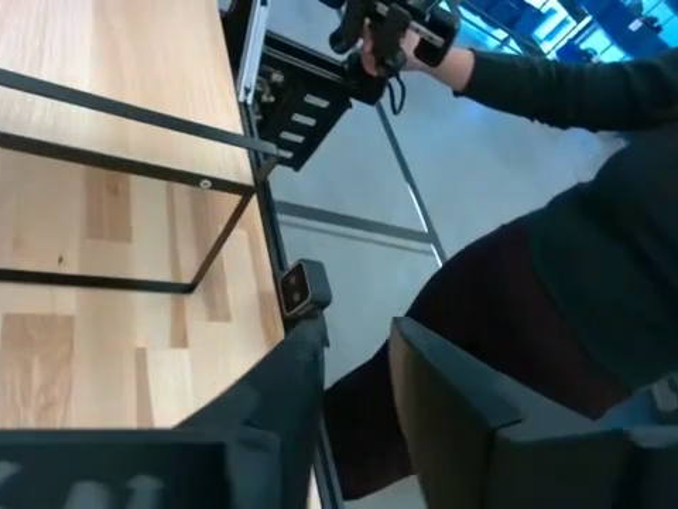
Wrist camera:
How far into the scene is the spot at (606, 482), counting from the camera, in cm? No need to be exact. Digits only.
4
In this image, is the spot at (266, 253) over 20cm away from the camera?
Yes.
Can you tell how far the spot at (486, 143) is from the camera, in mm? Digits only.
3337
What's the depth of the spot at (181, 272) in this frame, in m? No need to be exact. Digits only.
0.42
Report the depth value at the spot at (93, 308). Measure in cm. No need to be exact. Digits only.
35
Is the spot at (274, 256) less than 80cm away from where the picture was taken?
Yes.
